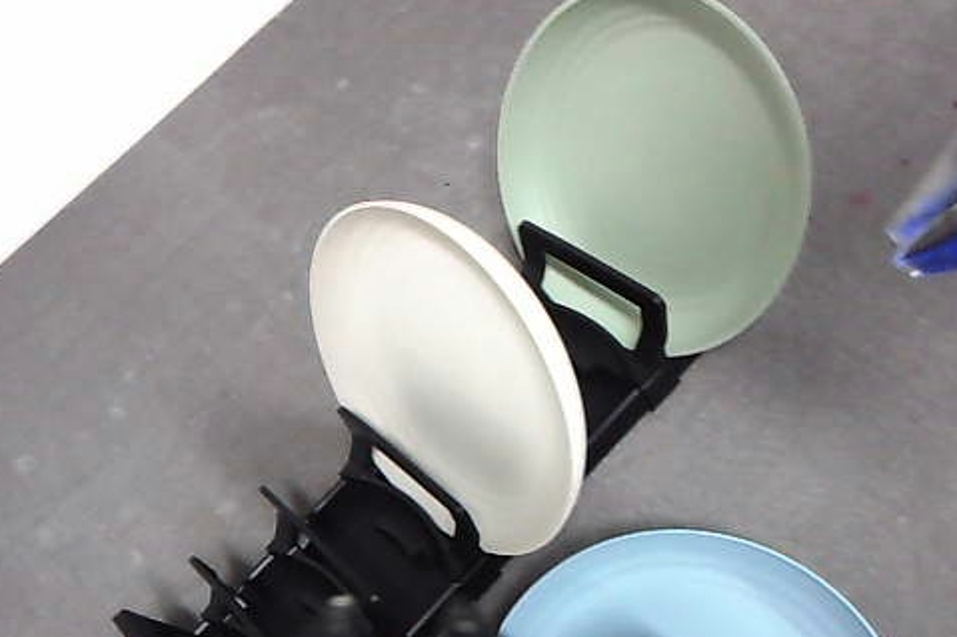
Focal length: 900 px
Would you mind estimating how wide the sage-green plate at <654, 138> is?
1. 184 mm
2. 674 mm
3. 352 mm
1
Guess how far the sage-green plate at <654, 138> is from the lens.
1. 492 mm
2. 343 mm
1
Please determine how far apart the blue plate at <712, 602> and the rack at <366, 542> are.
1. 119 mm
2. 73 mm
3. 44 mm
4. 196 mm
4
